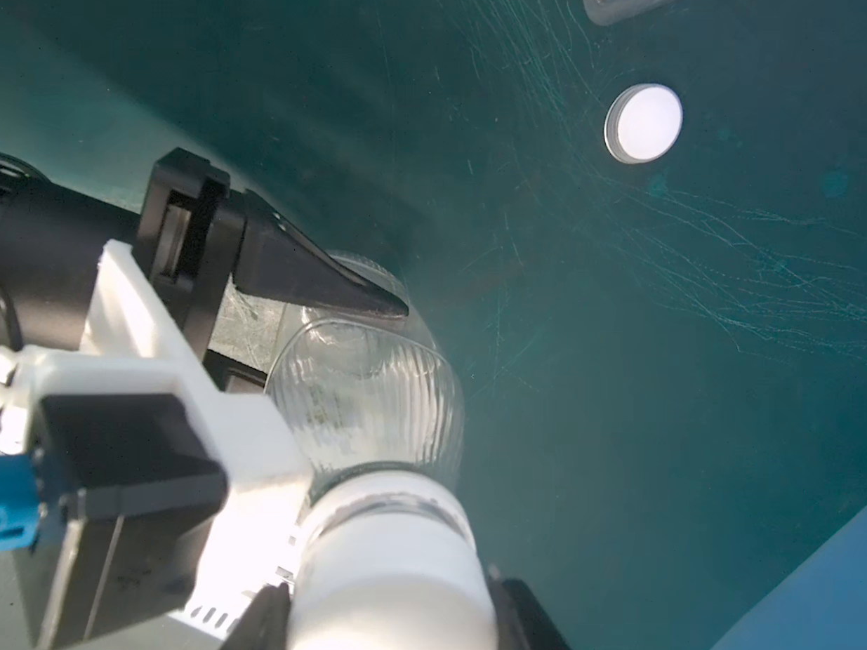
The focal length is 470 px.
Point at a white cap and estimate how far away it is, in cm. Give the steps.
Location: (392, 632)
Edge pixels: (292, 605), (491, 605)
Size in the image = 491 - 292 = 199 px
True size ≈ 3.5 cm
Depth = focal length × true size / size in the image = 470 × 3.5 / 199 = 8.3 cm
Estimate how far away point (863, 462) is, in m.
0.379
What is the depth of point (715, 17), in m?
0.269
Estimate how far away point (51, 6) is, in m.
0.253
